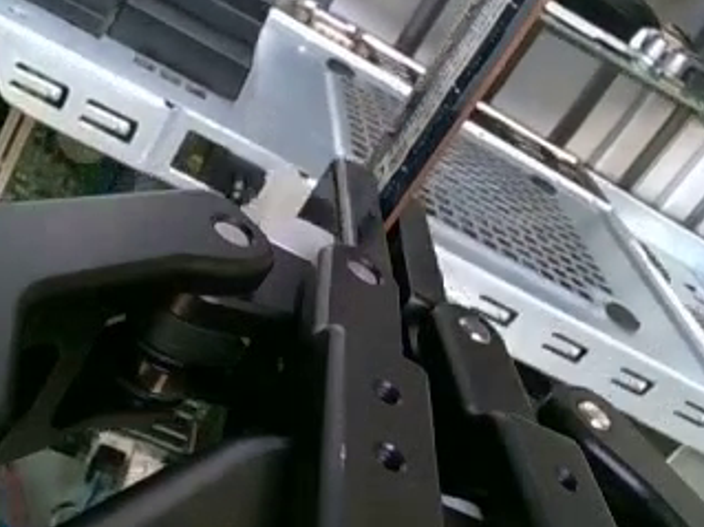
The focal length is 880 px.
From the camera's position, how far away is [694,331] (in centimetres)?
26.1

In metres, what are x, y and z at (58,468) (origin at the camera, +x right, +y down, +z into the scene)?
(-0.149, 0.104, 0.440)

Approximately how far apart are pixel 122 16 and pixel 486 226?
0.346 feet

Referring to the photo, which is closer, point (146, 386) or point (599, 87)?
point (146, 386)

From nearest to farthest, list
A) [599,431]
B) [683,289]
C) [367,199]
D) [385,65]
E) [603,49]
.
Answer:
1. [599,431]
2. [367,199]
3. [603,49]
4. [385,65]
5. [683,289]

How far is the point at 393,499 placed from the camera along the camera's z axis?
0.255 ft

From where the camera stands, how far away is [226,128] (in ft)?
0.596

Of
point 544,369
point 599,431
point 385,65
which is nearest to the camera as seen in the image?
point 599,431

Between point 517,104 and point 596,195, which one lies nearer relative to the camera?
point 596,195

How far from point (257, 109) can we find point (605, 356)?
0.339 feet

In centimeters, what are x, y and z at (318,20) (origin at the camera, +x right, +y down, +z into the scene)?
(-1.2, -8.6, 30.7)

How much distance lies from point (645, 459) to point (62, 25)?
13.9 cm

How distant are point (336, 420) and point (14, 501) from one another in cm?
40.8

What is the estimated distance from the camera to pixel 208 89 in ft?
0.634

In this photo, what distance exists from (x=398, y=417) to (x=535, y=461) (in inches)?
0.62

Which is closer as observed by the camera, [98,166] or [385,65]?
[385,65]

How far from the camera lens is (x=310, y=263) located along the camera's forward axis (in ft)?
0.402

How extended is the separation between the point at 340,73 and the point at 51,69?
117mm

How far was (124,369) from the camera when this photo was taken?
0.101 m

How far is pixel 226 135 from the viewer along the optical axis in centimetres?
18.1

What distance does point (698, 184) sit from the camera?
0.386m

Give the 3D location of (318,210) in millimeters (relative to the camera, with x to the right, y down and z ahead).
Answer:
(-6, -9, 145)

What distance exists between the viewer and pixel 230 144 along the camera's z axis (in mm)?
182
